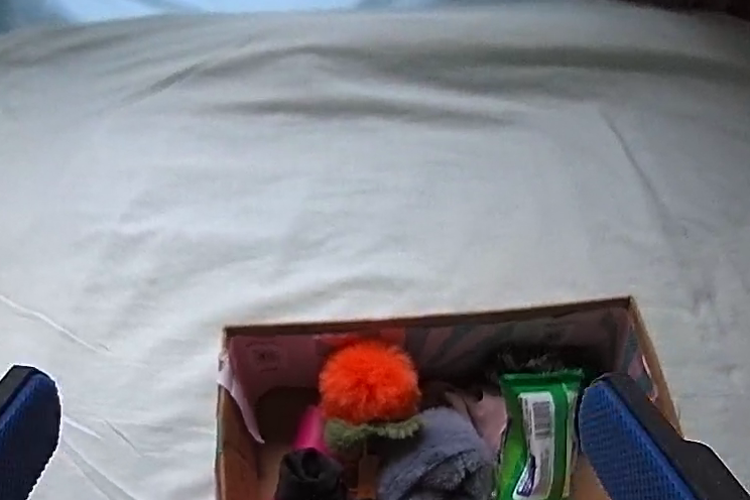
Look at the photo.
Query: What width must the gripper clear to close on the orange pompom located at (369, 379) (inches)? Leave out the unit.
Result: 2.7
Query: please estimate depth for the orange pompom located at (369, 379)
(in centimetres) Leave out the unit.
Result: 40.6
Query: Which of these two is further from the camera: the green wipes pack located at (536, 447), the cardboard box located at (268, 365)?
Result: cardboard box
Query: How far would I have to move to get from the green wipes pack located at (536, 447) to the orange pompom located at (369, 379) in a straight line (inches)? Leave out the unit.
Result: 4.9
